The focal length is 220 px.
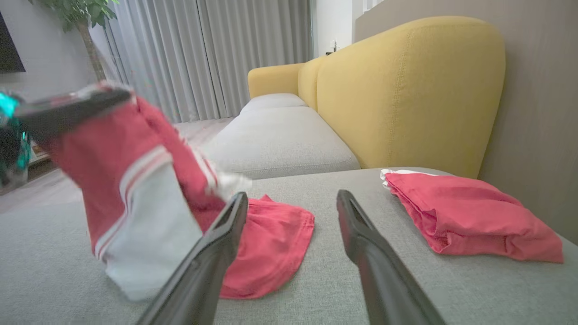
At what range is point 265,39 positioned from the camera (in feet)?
10.686

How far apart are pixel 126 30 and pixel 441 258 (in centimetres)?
444.9

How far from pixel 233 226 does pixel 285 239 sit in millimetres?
173

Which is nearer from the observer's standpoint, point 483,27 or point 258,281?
point 258,281

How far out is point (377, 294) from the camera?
6.6 cm

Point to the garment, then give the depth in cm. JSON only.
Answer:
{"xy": [136, 180], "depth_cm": 18.4}

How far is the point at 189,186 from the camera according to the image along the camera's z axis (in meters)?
0.209

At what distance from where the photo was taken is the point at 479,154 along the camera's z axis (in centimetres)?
61.0

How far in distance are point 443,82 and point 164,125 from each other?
0.602m

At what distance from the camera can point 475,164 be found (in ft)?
2.042

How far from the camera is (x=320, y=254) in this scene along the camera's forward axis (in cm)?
25.3

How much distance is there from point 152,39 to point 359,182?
13.328 ft

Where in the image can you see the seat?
(349, 253)

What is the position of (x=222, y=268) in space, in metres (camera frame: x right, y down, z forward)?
(-0.023, 0.030, 0.077)

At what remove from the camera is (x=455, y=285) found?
0.209 metres

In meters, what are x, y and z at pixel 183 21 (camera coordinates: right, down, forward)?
(-1.516, -2.278, 3.108)

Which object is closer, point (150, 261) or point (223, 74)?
point (150, 261)

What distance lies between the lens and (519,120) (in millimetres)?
524

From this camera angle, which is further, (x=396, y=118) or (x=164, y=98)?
(x=164, y=98)
